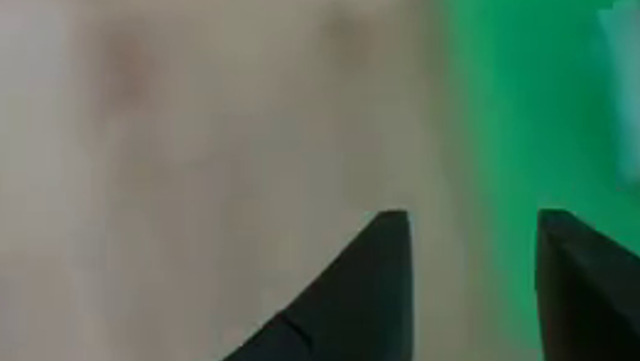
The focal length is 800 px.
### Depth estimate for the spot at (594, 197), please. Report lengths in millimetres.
235 millimetres.

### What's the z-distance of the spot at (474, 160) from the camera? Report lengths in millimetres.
237 millimetres.

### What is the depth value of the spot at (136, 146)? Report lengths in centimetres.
23.0 centimetres.

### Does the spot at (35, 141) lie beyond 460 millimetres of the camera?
No.

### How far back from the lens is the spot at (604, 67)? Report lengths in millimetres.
253 millimetres.

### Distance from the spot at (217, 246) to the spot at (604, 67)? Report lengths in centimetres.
13.6 centimetres.

